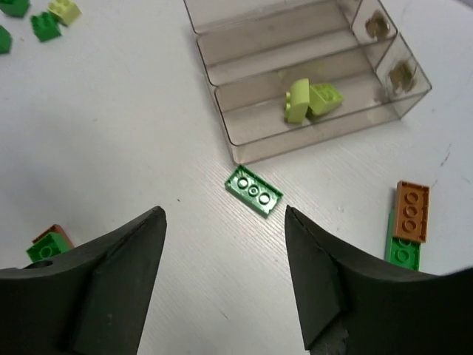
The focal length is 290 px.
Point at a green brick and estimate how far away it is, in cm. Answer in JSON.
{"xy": [244, 184], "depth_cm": 34.8}
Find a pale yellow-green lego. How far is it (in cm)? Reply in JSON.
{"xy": [298, 97], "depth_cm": 33.5}
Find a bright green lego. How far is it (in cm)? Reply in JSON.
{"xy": [53, 244], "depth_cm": 31.7}
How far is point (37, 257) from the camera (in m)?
0.313
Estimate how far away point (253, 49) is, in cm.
40.9
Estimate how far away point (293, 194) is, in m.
0.348
